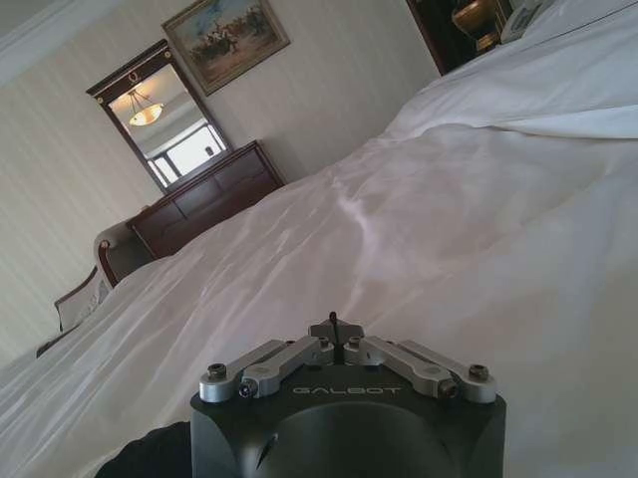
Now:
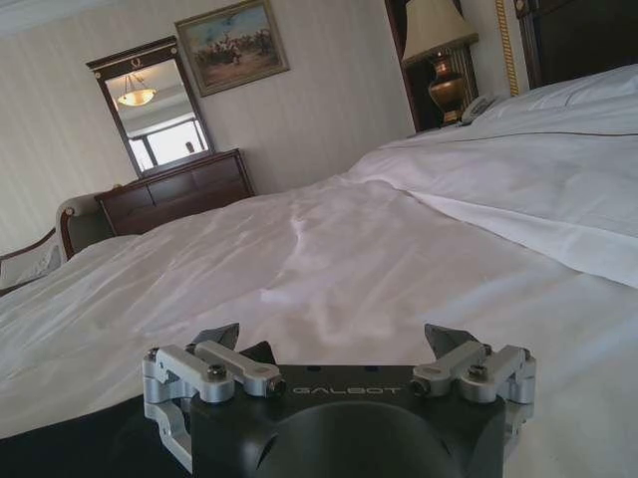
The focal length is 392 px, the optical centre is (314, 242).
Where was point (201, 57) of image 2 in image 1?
[197, 54]
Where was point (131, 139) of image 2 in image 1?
[150, 160]
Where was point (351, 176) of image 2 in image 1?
[393, 134]
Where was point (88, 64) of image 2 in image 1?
[88, 91]
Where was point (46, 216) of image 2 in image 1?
[86, 253]
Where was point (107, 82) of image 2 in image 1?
[111, 105]
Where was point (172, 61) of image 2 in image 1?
[169, 66]
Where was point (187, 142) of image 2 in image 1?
[207, 148]
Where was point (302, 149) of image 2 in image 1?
[322, 125]
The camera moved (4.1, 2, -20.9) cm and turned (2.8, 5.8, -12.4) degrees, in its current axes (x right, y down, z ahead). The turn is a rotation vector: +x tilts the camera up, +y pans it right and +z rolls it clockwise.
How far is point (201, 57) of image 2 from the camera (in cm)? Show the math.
In image 1: (197, 54)
Lens distortion: small
Without the rotation = (197, 54) rotated by (-2.8, -5.8, 12.4) degrees = (198, 47)
Disparity in y = 47 − 57 = -10 px
Pixels from centre = 47 − 242 = -195 px
Depth = (focal length × move down − pixels from centre × move ahead) / disparity = (392 × 2 − (-195) × (-20.9)) / (-10) = (784 − 4075.5) / (-10) = -3291.5 / (-10) = 329.1 cm
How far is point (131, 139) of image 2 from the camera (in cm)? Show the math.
In image 1: (150, 160)
Lens distortion: small
Without the rotation = (150, 160) rotated by (-2.8, -5.8, 12.4) degrees = (124, 138)
Disparity in x = 124 − 131 = -7 px, too small to triangulate
Estimated depth ≈ 329.5 cm
